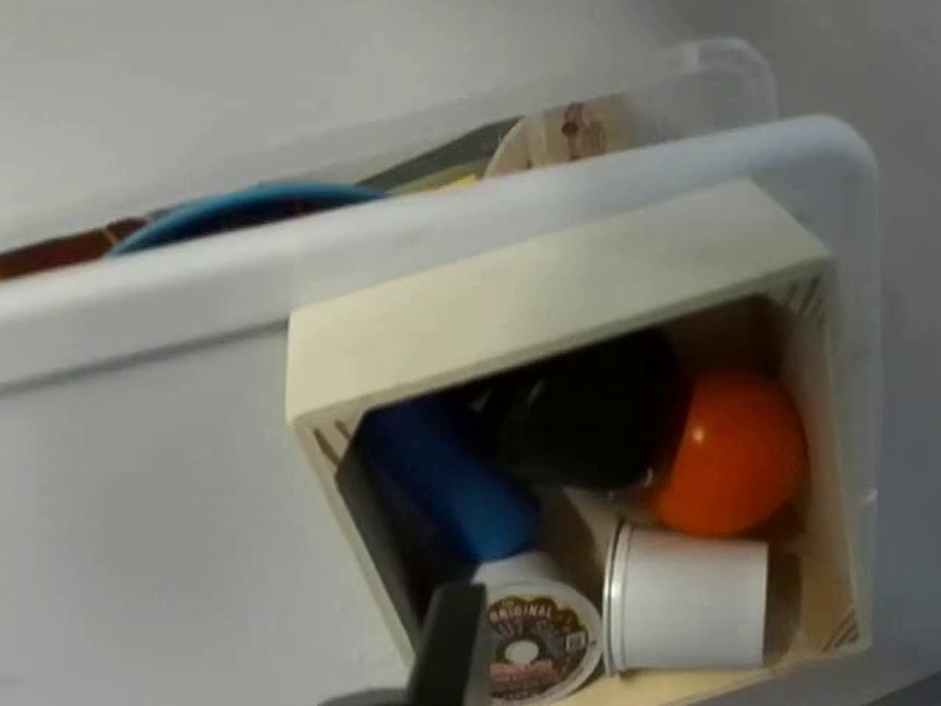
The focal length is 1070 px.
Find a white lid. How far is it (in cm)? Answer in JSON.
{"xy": [79, 543], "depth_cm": 31.3}
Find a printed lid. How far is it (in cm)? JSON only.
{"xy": [539, 645], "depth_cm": 31.3}
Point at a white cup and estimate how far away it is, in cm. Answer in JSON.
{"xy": [691, 600], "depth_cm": 30.5}
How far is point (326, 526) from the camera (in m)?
0.32
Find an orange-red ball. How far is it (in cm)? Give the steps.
Pixel: (726, 455)
Edge pixels: (708, 537), (767, 377)
Size in pixels = sqrt((767 - 708)**2 + (537 - 377)**2) = 171 px
Physical size ~ 4.9 cm
Distance from the camera = focal length * physical size / size in pixels = 1070 * 4.9 / 171 = 30.7 cm
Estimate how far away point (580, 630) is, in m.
0.32
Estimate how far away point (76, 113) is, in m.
0.33
